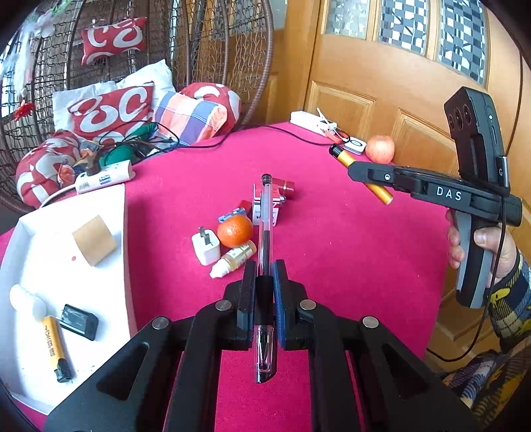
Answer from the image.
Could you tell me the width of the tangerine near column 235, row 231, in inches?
1.6 in or so.
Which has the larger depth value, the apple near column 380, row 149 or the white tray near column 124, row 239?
That's the apple.
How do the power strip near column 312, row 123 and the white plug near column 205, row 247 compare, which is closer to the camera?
I'd say the white plug.
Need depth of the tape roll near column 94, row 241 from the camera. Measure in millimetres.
About 177 mm from the camera.
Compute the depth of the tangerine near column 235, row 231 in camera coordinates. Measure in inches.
Approximately 8.4 in.
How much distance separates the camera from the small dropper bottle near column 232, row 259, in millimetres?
The camera is 217 mm from the small dropper bottle near column 232, row 259.
